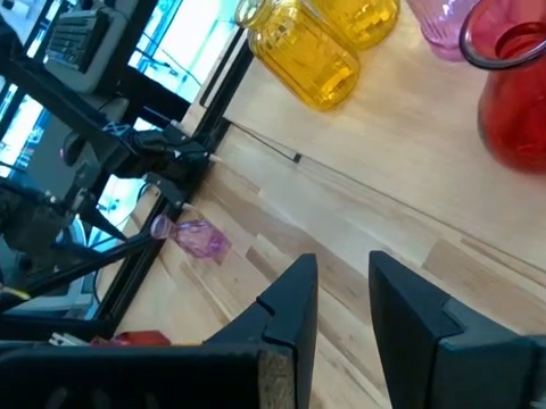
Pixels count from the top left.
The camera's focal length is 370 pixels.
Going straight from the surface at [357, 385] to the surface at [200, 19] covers 313.1 centimetres.
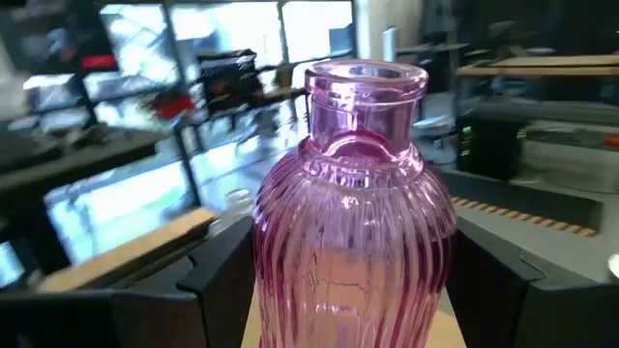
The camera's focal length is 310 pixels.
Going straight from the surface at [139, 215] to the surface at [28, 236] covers 203.7 centimetres.
